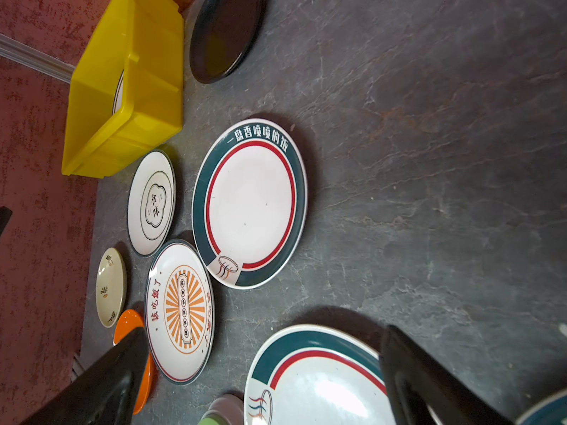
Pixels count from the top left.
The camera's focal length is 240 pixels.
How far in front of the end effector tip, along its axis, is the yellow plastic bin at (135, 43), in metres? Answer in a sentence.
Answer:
The forward offset of the yellow plastic bin at (135, 43) from the gripper's fingertips along the gripper's axis is 0.351 m.
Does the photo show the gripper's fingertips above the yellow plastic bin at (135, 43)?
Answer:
No.
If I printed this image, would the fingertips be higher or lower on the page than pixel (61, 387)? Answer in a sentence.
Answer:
The fingertips are higher in the image.
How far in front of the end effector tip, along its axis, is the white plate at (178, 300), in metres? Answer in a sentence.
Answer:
The forward offset of the white plate at (178, 300) from the gripper's fingertips along the gripper's axis is 0.199 m.
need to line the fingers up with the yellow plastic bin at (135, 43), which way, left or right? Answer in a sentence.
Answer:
For alignment with the yellow plastic bin at (135, 43), the direction of travel is left.
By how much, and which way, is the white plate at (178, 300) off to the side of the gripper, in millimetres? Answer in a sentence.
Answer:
Lining my fingers up with the white plate at (178, 300) takes a sideways move of 120 mm left.
